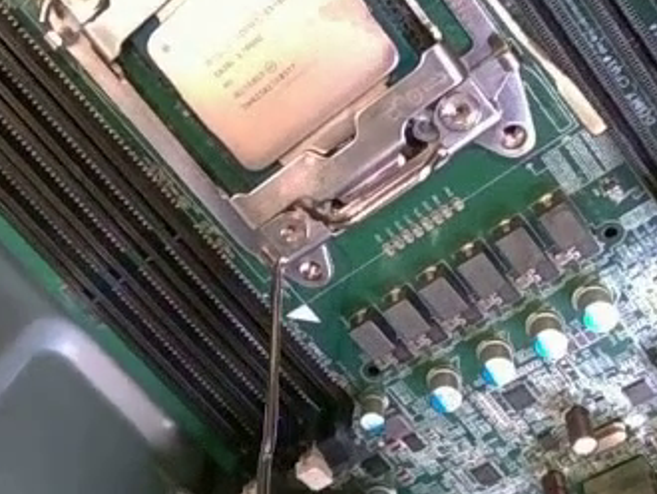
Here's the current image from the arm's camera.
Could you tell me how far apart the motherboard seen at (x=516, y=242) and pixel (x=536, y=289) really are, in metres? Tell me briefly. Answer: Straight-line distance, the motherboard seen at (x=516, y=242) to pixel (x=536, y=289): 0.018 m.
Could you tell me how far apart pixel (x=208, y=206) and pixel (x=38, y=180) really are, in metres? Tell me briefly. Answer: Straight-line distance, pixel (x=208, y=206) to pixel (x=38, y=180): 0.042 m.
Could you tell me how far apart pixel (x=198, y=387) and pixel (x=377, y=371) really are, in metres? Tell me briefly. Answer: Straight-line distance, pixel (x=198, y=387) to pixel (x=377, y=371): 0.049 m.
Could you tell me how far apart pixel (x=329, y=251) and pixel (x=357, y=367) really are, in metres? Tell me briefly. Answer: Straight-line distance, pixel (x=329, y=251) to pixel (x=357, y=367): 0.034 m.
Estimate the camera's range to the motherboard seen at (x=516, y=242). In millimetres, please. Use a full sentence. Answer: From where the picture was taken, the motherboard seen at (x=516, y=242) is about 178 mm away.
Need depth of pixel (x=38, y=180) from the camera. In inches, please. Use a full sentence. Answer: The distance from the camera to pixel (x=38, y=180) is 7.4 in.
